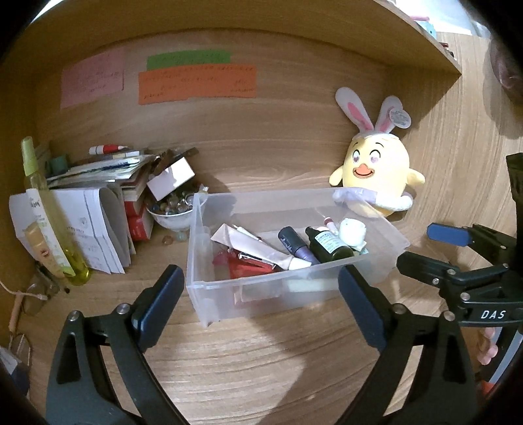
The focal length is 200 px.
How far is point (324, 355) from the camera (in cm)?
15.9
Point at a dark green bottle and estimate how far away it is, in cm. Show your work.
Location: (327, 247)
Edges: (316, 258), (335, 235)
Size in pixels = sqrt((335 - 316)^2 + (258 - 235)^2) = 30 px
Physical size ≈ 3.9 cm
Distance from the camera = focal length * physical size / size in pixels = 200 * 3.9 / 30 = 26.0 cm
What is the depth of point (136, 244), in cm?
28.7
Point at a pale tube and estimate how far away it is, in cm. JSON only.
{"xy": [226, 235], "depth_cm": 28.1}
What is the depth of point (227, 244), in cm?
27.1
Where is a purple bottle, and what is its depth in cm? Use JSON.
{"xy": [287, 235], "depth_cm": 28.7}
